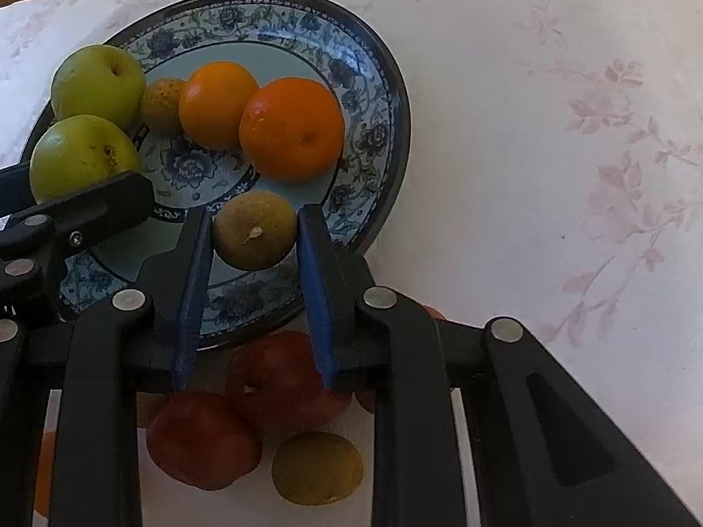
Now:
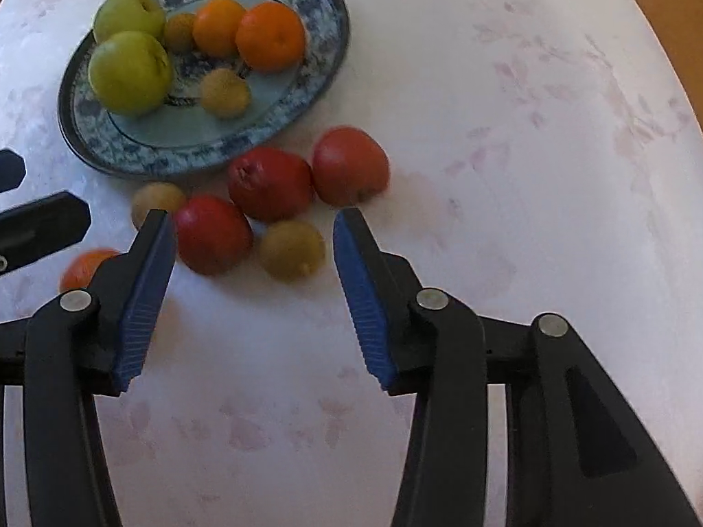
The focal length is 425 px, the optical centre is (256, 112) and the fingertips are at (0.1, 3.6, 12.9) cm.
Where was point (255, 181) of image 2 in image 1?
[266, 397]
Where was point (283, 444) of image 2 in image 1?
out of view
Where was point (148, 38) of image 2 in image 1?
[103, 125]
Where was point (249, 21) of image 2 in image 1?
[260, 109]
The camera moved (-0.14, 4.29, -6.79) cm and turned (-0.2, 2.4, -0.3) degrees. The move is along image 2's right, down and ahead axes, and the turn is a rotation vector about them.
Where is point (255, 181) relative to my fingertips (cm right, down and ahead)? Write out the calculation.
Match in image 1: (266, 397)
Lens distortion: too large to triangulate
Depth ≈ 15.4 cm
Right of the camera = (x - centre x) * depth / focal length = (255 - 256) * 15.4 / 425 = 0.0 cm
Down from the camera = (y - centre y) * depth / focal length = (181 - 112) * 15.4 / 425 = 2.5 cm
From the fingertips = (right, down, depth) - fingertips = (0.0, 2.5, 15.4) - (0.1, 3.6, 12.9) = (-0.1, -1.1, 2.5) cm
Is that point where the fingertips would close? no
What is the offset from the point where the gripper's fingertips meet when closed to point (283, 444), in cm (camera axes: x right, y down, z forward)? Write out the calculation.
Match in image 1: out of view, so can't triangulate
Depth ≈ 11.5 cm
Right of the camera ≈ 0.9 cm
Down from the camera ≈ 11.7 cm
From the fingertips = (right, down, depth) - fingertips = (0.9, 11.7, 11.5) - (0.1, 3.6, 12.9) = (0.8, 8.1, -1.4) cm
Is that point where the fingertips would close? no
